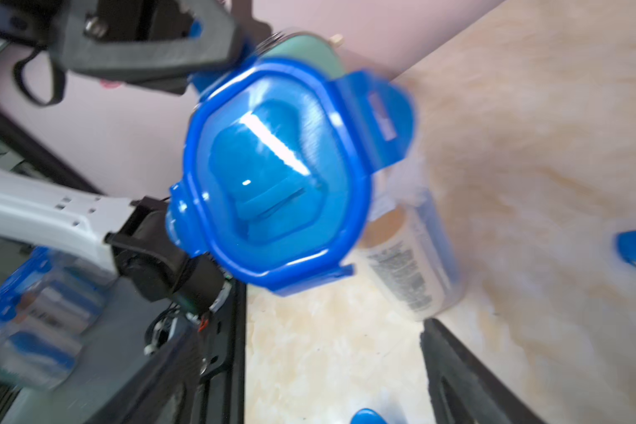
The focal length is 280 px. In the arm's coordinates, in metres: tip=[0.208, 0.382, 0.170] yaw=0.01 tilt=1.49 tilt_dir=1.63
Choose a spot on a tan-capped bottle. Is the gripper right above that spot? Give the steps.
Tan-capped bottle: at (411, 258)
Going straight down, the gripper lands: below the image
Offset right in the image: about 0.034 m
Offset up in the image: about 0.081 m
Image right, in the arm's axes = (cos(yaw), sin(yaw)) = (cos(0.01), sin(0.01)) = (1.000, 0.010)
Image up, in the arm's axes = (-sin(yaw), cos(yaw)) = (-0.010, 1.000)
Move = offset right * image right + offset up * image up = 0.034 * (1.000, 0.010) + 0.081 * (-0.010, 1.000) = (0.033, 0.081) m
Goal = tip + move = (0.208, 0.382) + (0.033, 0.081) = (0.241, 0.463) m
Length of the move = sqrt(0.033^2 + 0.081^2) = 0.087 m
Lined up (within 0.02 m)? 0.087 >= 0.02, so no
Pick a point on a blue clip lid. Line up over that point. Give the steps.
Blue clip lid: at (276, 171)
Going straight down, the gripper lands: below the image
Offset right in the image: about 0.007 m
Offset up in the image: about 0.038 m
Image right, in the arm's axes = (cos(yaw), sin(yaw)) = (cos(0.01), sin(0.01)) = (1.000, 0.010)
Image up, in the arm's axes = (-sin(yaw), cos(yaw)) = (-0.010, 1.000)
Move = offset right * image right + offset up * image up = 0.007 * (1.000, 0.010) + 0.038 * (-0.010, 1.000) = (0.007, 0.038) m
Goal = tip + move = (0.208, 0.382) + (0.007, 0.038) = (0.215, 0.420) m
Length of the move = sqrt(0.007^2 + 0.038^2) = 0.039 m
Lined up to begin with (within 0.02 m)? 0.039 >= 0.02, so no
